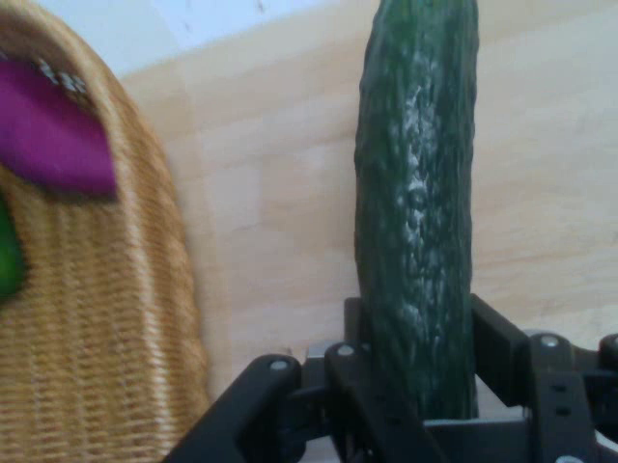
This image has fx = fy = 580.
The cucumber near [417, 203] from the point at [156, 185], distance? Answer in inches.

It comes to 5.0 inches.

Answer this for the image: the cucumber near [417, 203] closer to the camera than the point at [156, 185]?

Yes

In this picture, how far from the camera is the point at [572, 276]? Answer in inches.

It's 9.5 inches away.

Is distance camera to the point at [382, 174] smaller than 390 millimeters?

Yes

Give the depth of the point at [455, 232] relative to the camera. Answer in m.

Estimated at 0.160 meters.

